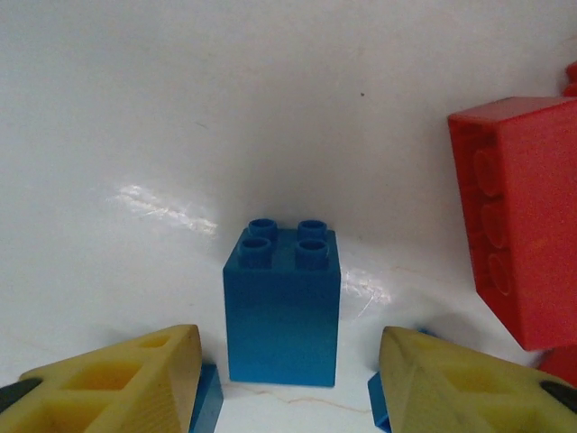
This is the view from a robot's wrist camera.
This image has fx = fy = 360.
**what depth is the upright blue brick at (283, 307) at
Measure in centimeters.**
9.6 centimeters

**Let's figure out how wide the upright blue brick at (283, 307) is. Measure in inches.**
1.2 inches

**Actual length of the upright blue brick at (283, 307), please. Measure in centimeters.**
4.8 centimeters

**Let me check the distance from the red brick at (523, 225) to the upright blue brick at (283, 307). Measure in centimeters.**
6.3 centimeters

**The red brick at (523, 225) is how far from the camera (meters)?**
0.084 meters

